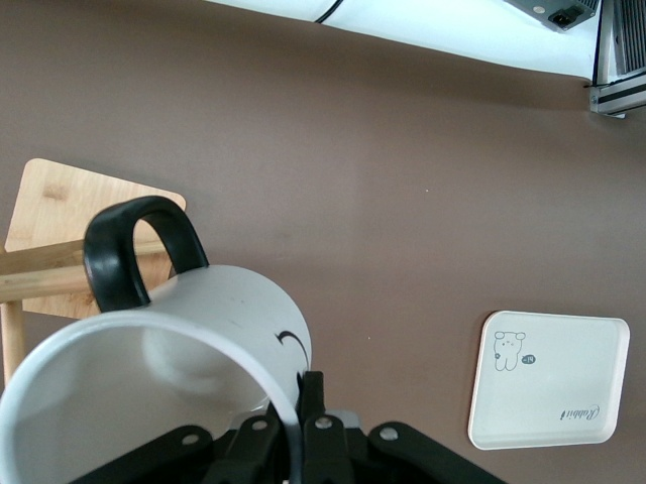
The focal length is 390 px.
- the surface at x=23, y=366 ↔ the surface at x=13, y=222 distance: 37.3 centimeters
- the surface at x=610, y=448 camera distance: 68.7 centimeters
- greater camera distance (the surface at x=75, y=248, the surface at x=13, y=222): the surface at x=13, y=222
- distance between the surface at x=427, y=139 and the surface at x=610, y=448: 63.7 centimeters
